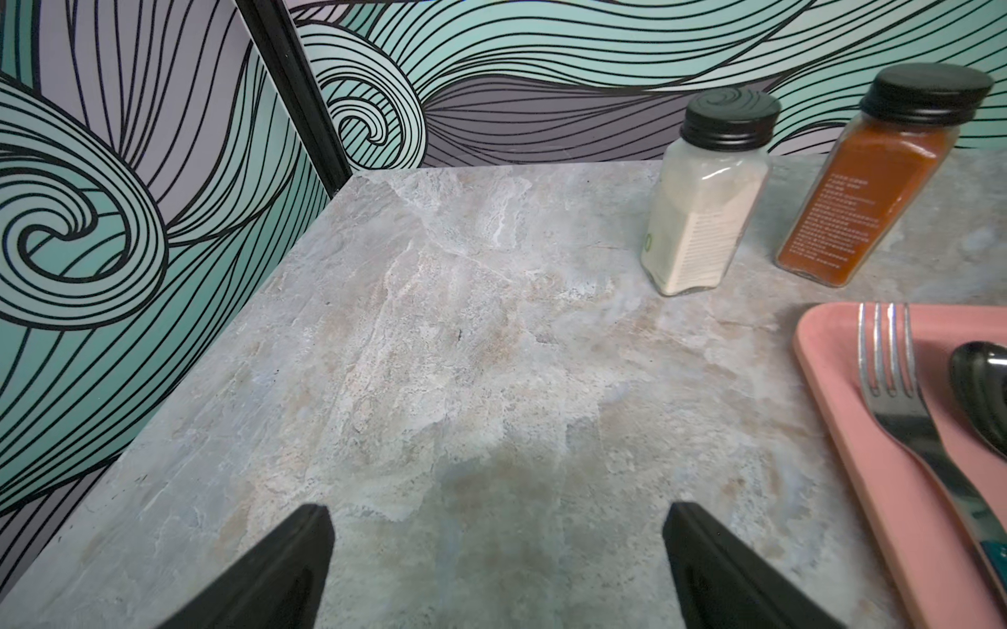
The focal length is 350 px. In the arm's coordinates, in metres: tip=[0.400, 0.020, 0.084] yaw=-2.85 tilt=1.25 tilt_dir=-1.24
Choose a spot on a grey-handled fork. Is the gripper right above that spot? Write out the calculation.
Grey-handled fork: at (893, 396)
Spot straight below the gripper: (520, 578)
Offset right in the picture ~ 0.188 m
Offset up in the picture ~ 0.064 m
Picture right, in the arm's axes = (cos(yaw), sin(yaw)) = (cos(-2.85), sin(-2.85)) = (-0.958, -0.287)
Picture up, in the arm's axes = (-sin(yaw), cos(yaw)) = (0.287, -0.958)
Move = offset right * picture right + offset up * picture up = 0.188 * (-0.958, -0.287) + 0.064 * (0.287, -0.958) = (-0.162, -0.115) m
Goal = tip + move = (0.400, 0.020) + (-0.162, -0.115) = (0.238, -0.095) m
Distance to move = sqrt((-0.162)**2 + (-0.115)**2) = 0.199 m
Lined up (within 0.02 m)? 0.199 >= 0.02, so no
